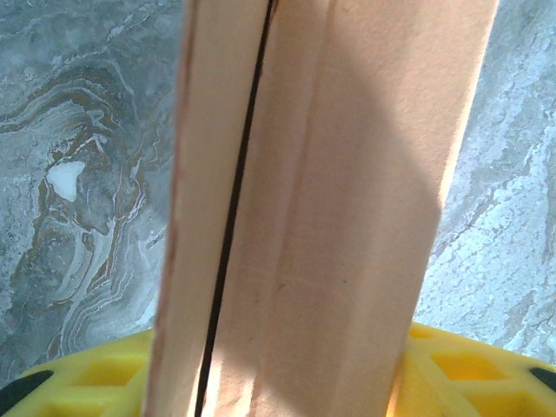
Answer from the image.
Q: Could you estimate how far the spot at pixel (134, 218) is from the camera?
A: 6.9 inches
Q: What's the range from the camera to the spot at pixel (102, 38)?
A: 6.4 inches
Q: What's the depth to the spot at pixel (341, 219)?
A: 2.4 inches
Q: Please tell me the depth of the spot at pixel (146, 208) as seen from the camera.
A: 6.8 inches
